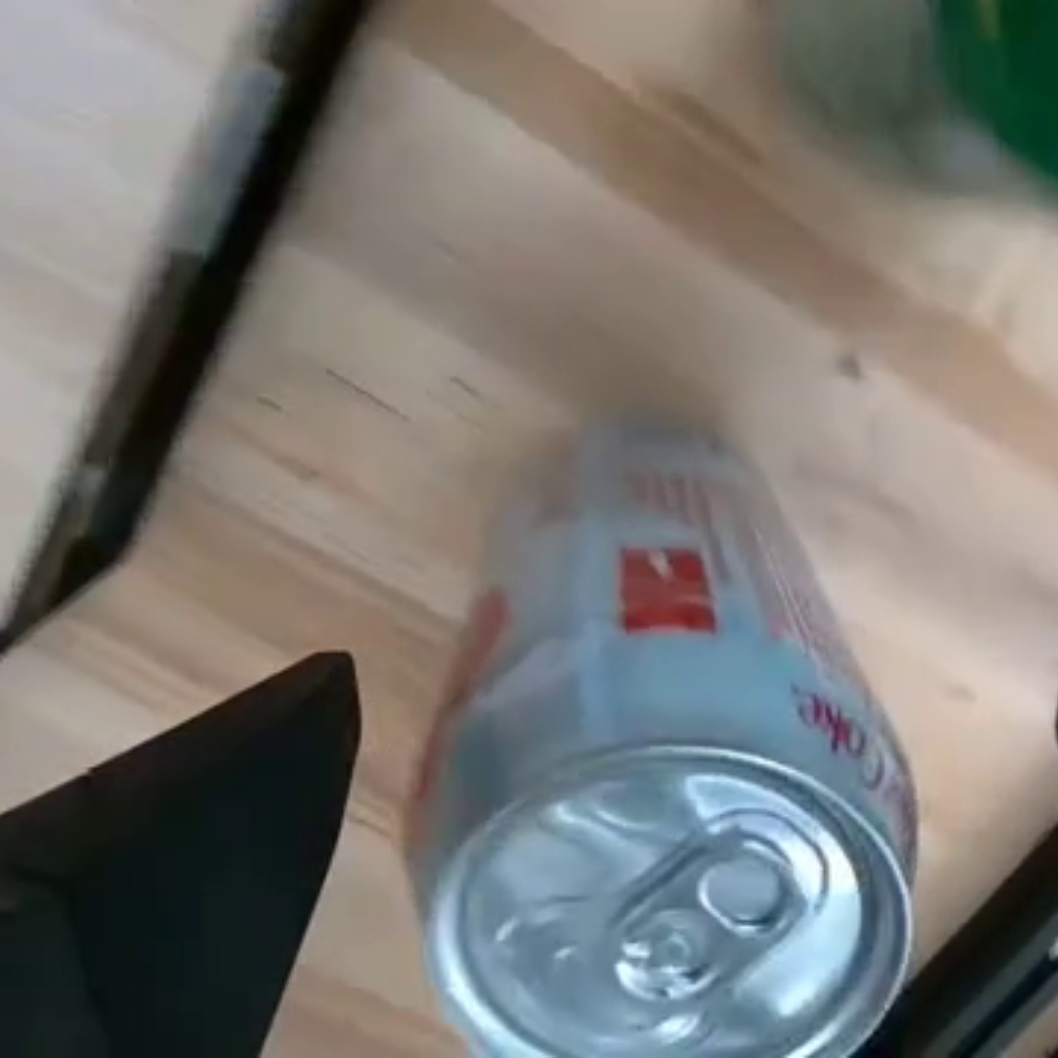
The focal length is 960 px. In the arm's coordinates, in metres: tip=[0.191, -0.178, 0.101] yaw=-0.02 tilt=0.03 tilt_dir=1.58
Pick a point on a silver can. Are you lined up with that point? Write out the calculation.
Silver can: at (671, 794)
Spot straight below the gripper: (736, 691)
Error right in the picture: about -0.008 m
Error up in the picture: about -0.006 m
Picture right, in the arm's axes = (cos(yaw), sin(yaw)) = (cos(-0.02), sin(-0.02)) = (1.000, -0.020)
Picture up, in the arm's axes = (-sin(yaw), cos(yaw)) = (0.020, 1.000)
Move = error right * picture right + error up * picture up = -0.008 * (1.000, -0.020) + (-0.006) * (0.020, 1.000) = (-0.008, -0.006) m
New position = tip + move = (0.191, -0.178) + (-0.008, -0.006) = (0.183, -0.184) m
Distance to move = sqrt((-0.008)^2 + (-0.006)^2) = 0.010 m
Lined up (within 0.02 m)? 0.010 < 0.02, so yes
